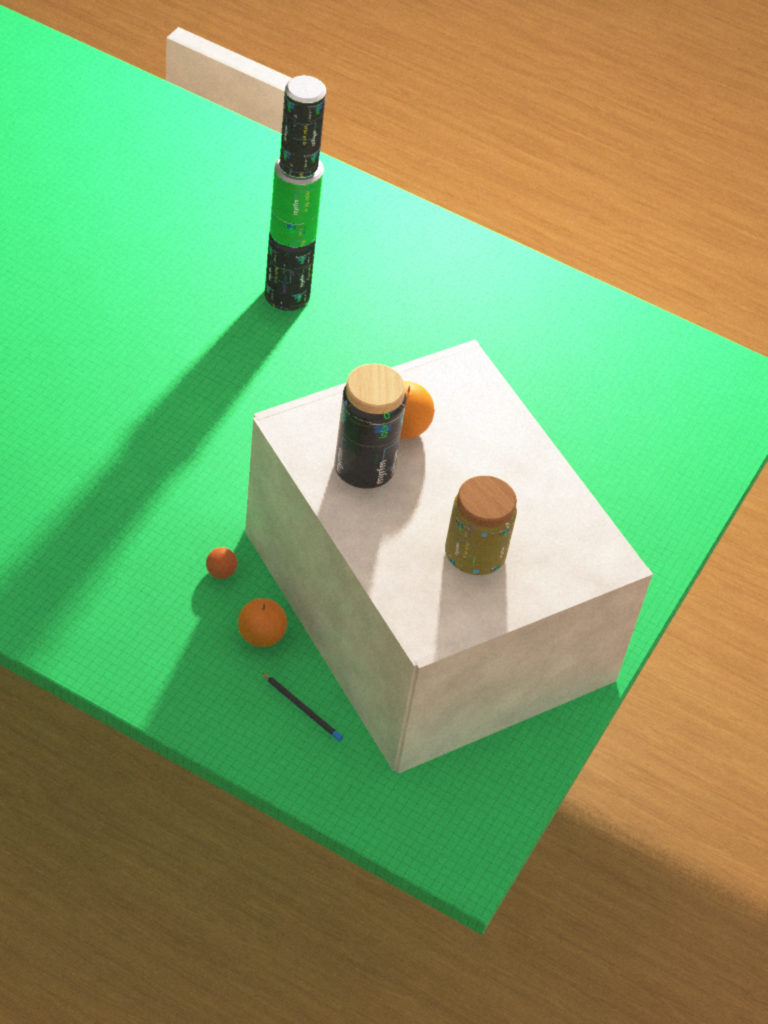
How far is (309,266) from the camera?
8.946 ft

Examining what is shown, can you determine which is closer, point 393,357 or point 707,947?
point 393,357

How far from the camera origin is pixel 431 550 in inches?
88.59

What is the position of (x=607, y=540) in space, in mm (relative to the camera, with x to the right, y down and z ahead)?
(262, 33, 2286)

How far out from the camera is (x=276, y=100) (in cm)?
392.6

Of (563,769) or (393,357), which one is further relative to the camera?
(393,357)

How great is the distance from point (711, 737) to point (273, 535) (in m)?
1.194

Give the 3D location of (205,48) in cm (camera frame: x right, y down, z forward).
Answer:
(-36.1, -93.8, 395.1)

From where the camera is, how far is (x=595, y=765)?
3269 mm

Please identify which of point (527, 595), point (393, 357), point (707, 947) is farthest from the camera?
point (707, 947)

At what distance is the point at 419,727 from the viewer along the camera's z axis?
7.389ft

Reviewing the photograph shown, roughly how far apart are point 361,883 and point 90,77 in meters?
1.337

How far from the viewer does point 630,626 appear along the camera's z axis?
7.659ft

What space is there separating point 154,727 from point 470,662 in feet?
1.313

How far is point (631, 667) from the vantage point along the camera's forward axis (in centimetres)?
244.7

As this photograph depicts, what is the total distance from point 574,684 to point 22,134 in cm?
124.9

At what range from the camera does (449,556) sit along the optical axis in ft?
7.319
